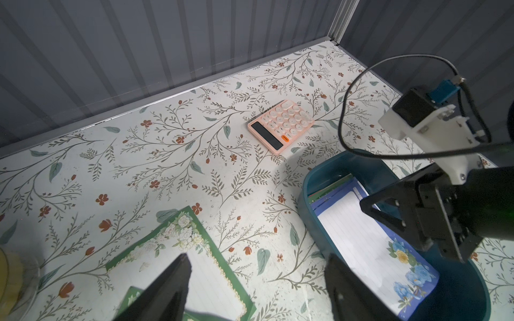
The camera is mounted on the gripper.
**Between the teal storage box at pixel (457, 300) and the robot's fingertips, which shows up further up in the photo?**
The robot's fingertips.

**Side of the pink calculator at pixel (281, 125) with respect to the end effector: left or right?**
Right.

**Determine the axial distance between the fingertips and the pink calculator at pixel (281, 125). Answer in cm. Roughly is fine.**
31 cm.

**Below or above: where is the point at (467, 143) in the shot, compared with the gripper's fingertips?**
Above.

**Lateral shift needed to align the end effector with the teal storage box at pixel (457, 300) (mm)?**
Right: 270 mm.

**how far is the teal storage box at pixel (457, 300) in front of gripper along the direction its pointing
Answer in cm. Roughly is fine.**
7 cm.

